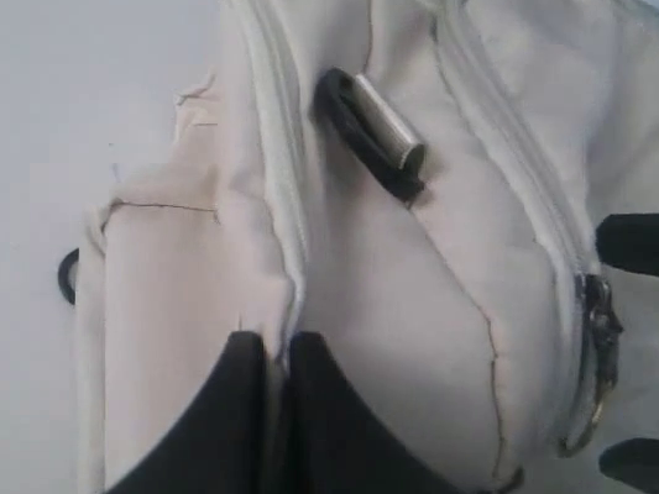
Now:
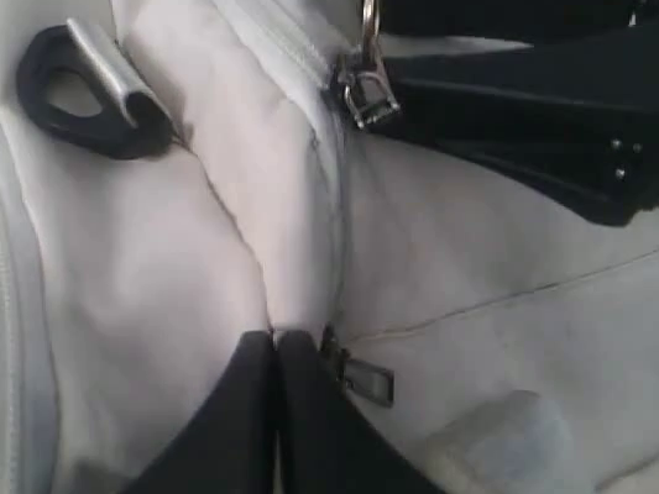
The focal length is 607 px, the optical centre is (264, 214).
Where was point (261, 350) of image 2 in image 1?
on the gripper
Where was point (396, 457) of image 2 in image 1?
on the gripper
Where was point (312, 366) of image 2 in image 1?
on the gripper
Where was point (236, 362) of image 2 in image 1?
on the gripper
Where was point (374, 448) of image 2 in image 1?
on the gripper
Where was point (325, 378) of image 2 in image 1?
on the gripper
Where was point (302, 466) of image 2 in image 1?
on the gripper
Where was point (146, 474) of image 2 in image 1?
on the gripper
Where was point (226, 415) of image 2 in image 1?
on the gripper
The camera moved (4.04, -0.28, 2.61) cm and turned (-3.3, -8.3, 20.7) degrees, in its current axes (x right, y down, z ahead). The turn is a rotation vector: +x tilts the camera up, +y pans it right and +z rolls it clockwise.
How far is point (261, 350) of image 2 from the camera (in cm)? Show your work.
In image 1: it moves with the camera, so can't triangulate
Depth ≈ 10.6 cm
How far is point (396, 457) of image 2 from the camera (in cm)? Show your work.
In image 1: it moves with the camera, so can't triangulate
Depth ≈ 7.6 cm
